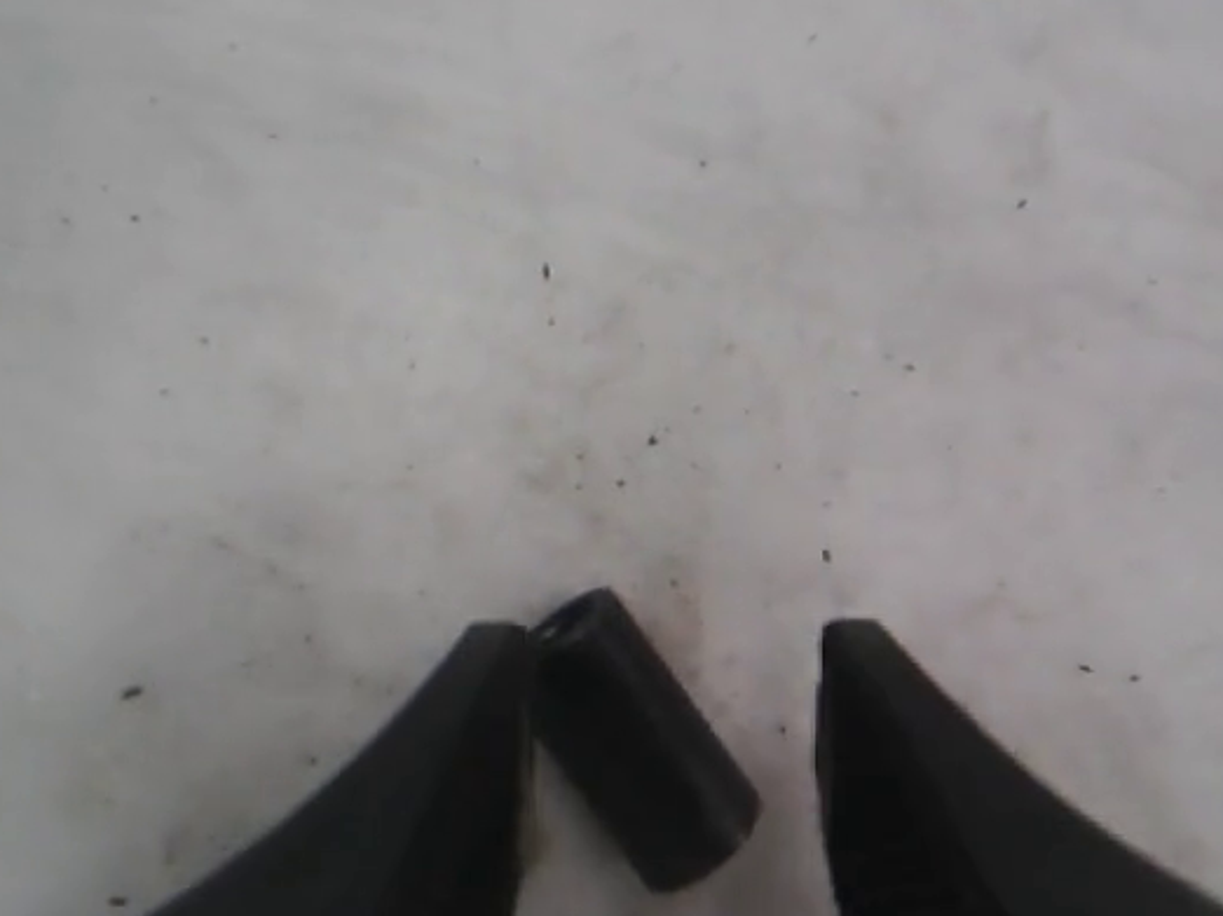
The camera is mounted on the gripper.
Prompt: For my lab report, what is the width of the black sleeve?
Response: Side to side, the width of the black sleeve is about 17 millimeters.

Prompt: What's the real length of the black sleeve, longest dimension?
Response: The true length of the black sleeve, not its pixel size, is 36 millimeters.

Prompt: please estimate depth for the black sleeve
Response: The distance from the camera to the black sleeve is 138 millimeters.

